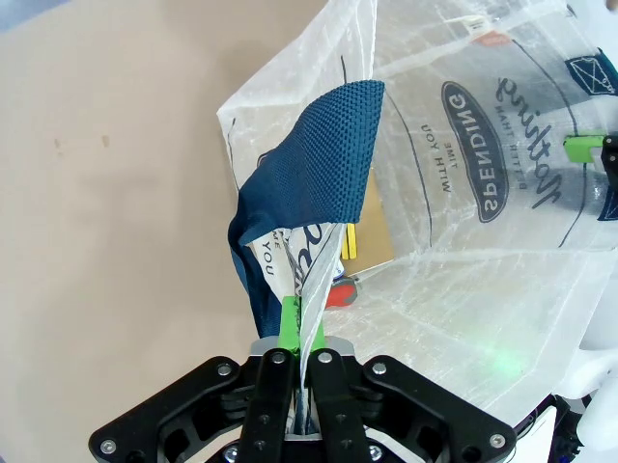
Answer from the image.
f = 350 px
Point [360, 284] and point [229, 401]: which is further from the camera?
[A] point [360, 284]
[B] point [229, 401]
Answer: [A] point [360, 284]
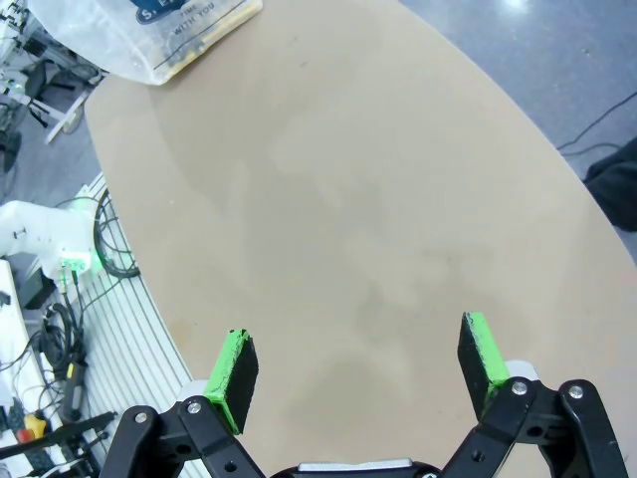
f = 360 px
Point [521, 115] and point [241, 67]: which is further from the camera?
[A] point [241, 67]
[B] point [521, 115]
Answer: [A] point [241, 67]
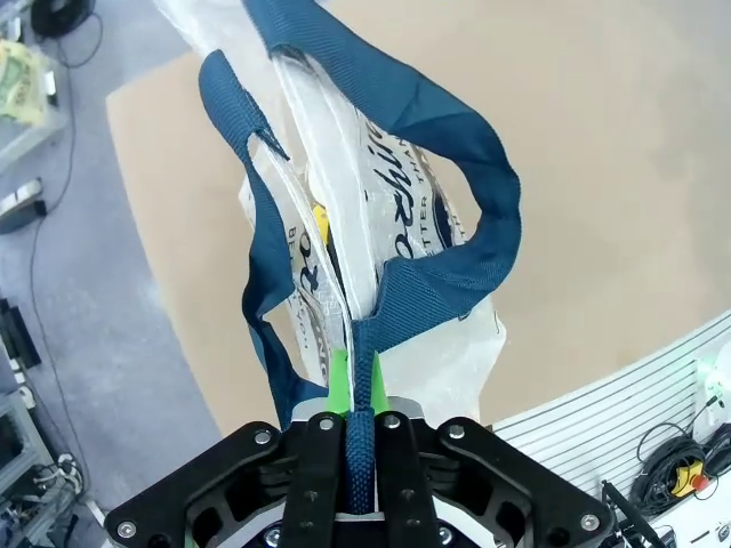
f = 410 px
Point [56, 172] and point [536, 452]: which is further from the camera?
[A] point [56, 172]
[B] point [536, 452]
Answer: [A] point [56, 172]
